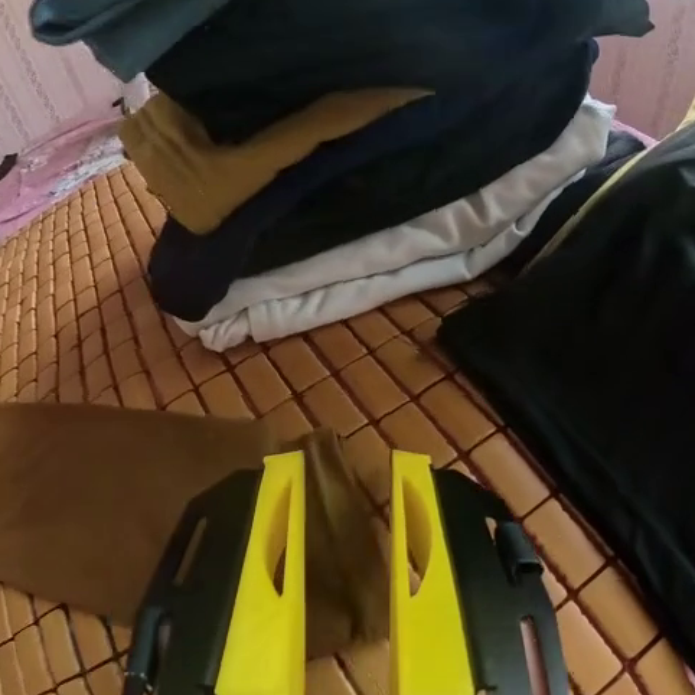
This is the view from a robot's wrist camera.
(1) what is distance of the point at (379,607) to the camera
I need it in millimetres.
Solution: 136mm
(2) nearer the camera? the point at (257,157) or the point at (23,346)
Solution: the point at (257,157)
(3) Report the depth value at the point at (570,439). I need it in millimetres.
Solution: 164mm
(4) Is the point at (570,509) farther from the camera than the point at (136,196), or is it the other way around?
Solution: the point at (136,196)
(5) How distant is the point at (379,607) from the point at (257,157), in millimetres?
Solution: 197mm
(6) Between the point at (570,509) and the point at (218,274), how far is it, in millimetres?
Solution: 196mm
